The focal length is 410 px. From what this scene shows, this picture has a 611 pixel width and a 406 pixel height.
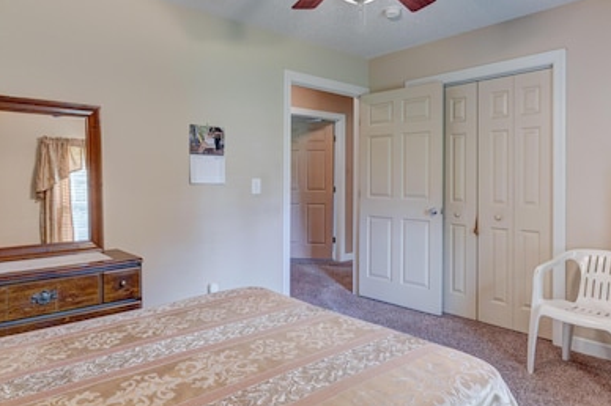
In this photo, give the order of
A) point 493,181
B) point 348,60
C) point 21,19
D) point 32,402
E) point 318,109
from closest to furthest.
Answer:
point 32,402 < point 21,19 < point 493,181 < point 348,60 < point 318,109

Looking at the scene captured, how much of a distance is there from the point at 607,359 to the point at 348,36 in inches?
121

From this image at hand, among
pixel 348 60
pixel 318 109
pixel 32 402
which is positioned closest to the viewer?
pixel 32 402

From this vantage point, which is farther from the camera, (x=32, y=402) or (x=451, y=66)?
(x=451, y=66)

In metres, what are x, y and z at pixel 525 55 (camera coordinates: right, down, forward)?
(1.67, -1.12, 2.94)

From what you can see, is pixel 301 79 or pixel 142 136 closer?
pixel 142 136

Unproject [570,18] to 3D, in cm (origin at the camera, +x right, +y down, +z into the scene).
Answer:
(187, -130, 269)

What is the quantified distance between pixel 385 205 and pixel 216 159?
5.44 ft

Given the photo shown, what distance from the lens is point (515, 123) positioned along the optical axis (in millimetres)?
3109

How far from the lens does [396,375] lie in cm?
111

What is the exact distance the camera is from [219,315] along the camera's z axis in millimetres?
1631

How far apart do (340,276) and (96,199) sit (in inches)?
123

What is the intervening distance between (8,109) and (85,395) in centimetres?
203

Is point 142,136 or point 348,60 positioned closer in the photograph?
point 142,136

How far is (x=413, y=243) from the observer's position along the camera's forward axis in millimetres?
3695

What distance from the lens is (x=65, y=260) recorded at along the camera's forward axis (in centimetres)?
245

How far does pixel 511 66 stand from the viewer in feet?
9.93

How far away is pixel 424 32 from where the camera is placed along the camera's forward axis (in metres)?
3.34

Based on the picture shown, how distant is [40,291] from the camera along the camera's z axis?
2173mm

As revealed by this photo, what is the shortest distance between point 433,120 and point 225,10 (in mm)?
1905

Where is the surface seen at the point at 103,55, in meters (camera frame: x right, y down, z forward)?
(-1.28, -0.95, 2.71)

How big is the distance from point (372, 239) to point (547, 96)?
1995 millimetres

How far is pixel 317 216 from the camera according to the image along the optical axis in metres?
6.25
